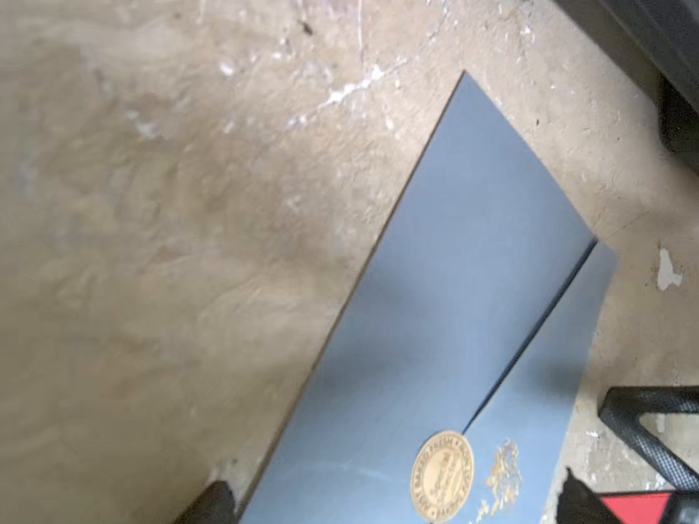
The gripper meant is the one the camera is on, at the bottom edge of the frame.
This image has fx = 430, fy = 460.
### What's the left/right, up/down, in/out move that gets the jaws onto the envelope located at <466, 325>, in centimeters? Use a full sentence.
For the tool tip to get to the envelope located at <466, 325>, move it 2 cm to the right, 1 cm up and 6 cm forward.

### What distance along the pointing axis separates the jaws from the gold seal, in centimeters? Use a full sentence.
The gold seal lies ahead of the gripper tips, along the gripper axis, by 3 cm.

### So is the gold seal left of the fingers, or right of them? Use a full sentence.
In this image, the gold seal sits on the gripper's right.

